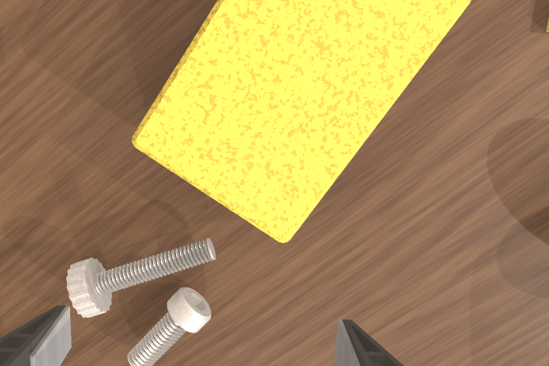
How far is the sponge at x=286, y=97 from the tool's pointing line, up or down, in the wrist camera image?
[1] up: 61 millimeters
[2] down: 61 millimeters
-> 1
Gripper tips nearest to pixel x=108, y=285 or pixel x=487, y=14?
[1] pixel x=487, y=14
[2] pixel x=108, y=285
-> 2
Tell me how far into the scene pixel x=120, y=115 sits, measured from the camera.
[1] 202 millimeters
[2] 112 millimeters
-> 1
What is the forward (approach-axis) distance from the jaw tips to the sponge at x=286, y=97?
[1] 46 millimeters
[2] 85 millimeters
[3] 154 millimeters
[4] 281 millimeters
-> 1
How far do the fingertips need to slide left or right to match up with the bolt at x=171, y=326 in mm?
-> left: 19 millimeters
